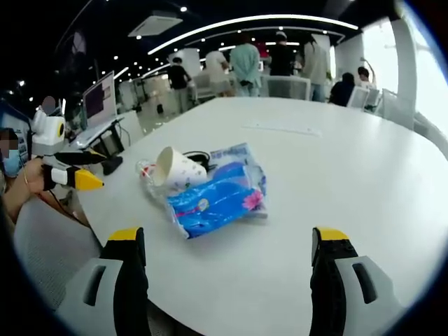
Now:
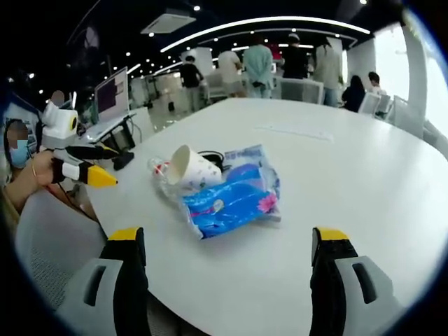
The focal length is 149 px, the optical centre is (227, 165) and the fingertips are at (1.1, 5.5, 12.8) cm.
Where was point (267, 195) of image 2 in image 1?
[252, 192]
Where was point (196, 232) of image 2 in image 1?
[182, 232]
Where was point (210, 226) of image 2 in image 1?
[195, 225]
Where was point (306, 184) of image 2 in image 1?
[293, 180]
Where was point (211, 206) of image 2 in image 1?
[196, 205]
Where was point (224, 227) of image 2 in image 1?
[209, 226]
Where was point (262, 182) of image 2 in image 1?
[246, 179]
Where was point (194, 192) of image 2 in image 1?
[179, 192]
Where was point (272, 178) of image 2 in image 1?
[258, 176]
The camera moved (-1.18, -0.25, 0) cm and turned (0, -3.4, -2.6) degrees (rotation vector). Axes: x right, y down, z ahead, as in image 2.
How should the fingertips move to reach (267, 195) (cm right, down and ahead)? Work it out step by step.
Same point in image 1: (252, 192)
Lens distortion: small
With the camera's turn undone = (252, 192) rotated by (0, 3.4, 2.6) degrees = (260, 194)
Shift in x = 260 - 267 = -7 px, too small to triangulate
Estimated depth ≈ 22.0 cm
Right of the camera ≈ 6.2 cm
Down from the camera ≈ 4.6 cm
From the fingertips = (right, down, depth) - fingertips = (6.2, 4.6, 22.0) - (1.1, 5.5, 12.8) = (5.1, -0.9, 9.2) cm
Between the fingers? no
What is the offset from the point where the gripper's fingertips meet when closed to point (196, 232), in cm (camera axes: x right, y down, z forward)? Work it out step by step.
Same point in image 1: (182, 232)
Lens distortion: small
With the camera's turn undone = (182, 232) rotated by (0, 3.4, 2.6) degrees = (189, 229)
Shift in x = 189 - 196 = -7 px, too small to triangulate
Estimated depth ≈ 17.1 cm
Right of the camera ≈ -3.9 cm
Down from the camera ≈ 8.5 cm
From the fingertips = (right, down, depth) - fingertips = (-3.9, 8.5, 17.1) - (1.1, 5.5, 12.8) = (-5.0, 3.0, 4.3) cm
Between the fingers? no
